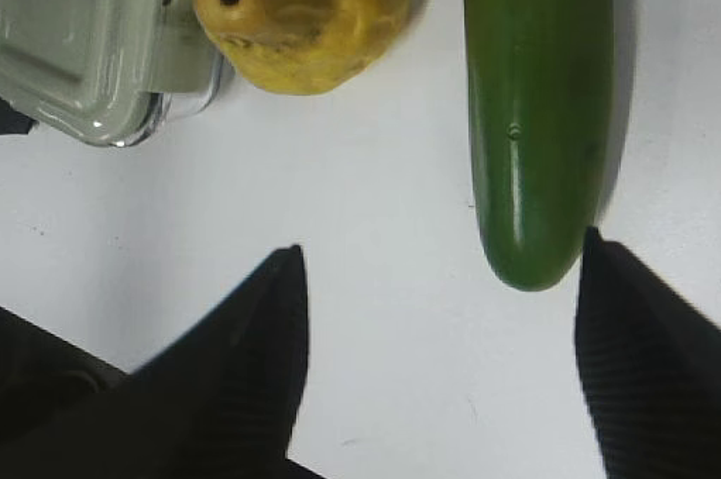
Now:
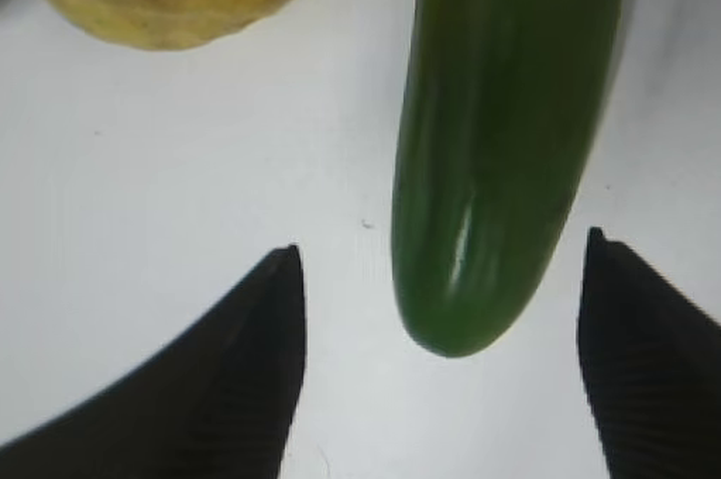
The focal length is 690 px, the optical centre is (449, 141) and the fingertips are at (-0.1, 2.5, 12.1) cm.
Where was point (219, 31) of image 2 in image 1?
[341, 73]
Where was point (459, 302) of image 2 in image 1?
[525, 244]
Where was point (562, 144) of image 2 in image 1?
[579, 104]
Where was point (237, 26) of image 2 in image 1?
[355, 68]
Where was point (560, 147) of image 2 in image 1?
[578, 107]
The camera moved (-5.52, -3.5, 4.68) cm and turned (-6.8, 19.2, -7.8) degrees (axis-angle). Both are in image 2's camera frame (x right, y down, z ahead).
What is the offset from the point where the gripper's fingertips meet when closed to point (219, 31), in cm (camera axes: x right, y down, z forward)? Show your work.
Match in image 1: (341, 73)
Lens distortion: small
Corrected for the turn = (341, 73) rotated by (6.8, -19.2, 7.8) degrees = (94, -58)
Parallax in x = 94 − 219 = -125 px
Pixels from centre = 94 − 449 = -355 px
Depth = (focal length × move right − pixels from centre × move ahead) / parallax = (690 × (-5.52) − (-355) × 4.68) / (-125) = (-3808.8 − (-1661.4)) / (-125) = -2147.4 / (-125) = 17.2 cm
Right of the camera = (x − centre x) × depth / focal length = (219 − 449) × 17.2 / 690 = -5.7 cm
Down from the camera = (y − centre y) × depth / focal length = (31 − 141) × 17.2 / 690 = -2.7 cm
From the fingertips = (right, down, depth) − fingertips = (-5.7, -2.7, 17.2) − (-0.1, 2.5, 12.1) = (-5.6, -5.2, 5.1) cm
If I closed now, would that point be between the fingertips? no
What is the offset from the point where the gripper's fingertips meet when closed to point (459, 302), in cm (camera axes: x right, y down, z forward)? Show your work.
Match in image 1: (525, 244)
Lens distortion: small
Corrected for the turn = (525, 244) rotated by (6.8, -19.2, 7.8) degrees = (282, 156)
Parallax in x = 282 − 459 = -177 px
Pixels from centre = 282 − 449 = -167 px
Depth = (focal length × move right − pixels from centre × move ahead) / parallax = (690 × (-5.52) − (-167) × 4.68) / (-177) = (-3808.8 − (-781.56)) / (-177) = -3027.24 / (-177) = 17.1 cm
Right of the camera = (x − centre x) × depth / focal length = (459 − 449) × 17.1 / 690 = 0.2 cm
Down from the camera = (y − centre y) × depth / focal length = (302 − 141) × 17.1 / 690 = 4.0 cm
From the fingertips = (right, down, depth) − fingertips = (0.2, 4.0, 17.1) − (-0.1, 2.5, 12.1) = (0.3, 1.5, 5.0) cm
If I closed now, would that point be between the fingertips? no
